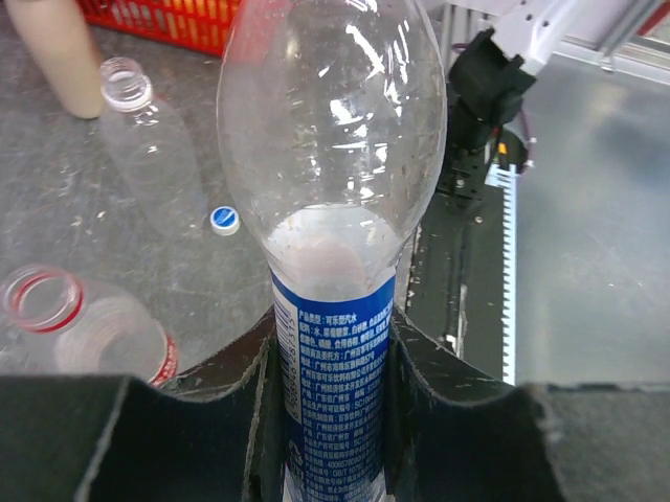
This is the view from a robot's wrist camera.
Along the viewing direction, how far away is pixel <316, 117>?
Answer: About 3.2 in
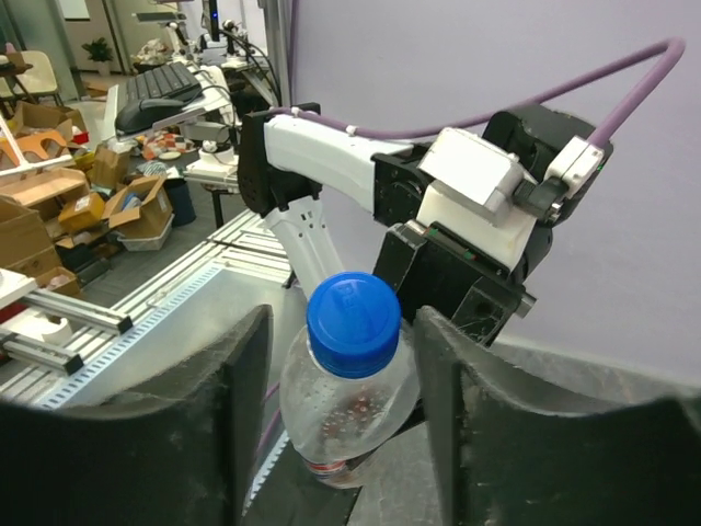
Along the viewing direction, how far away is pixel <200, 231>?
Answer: About 110.3 in
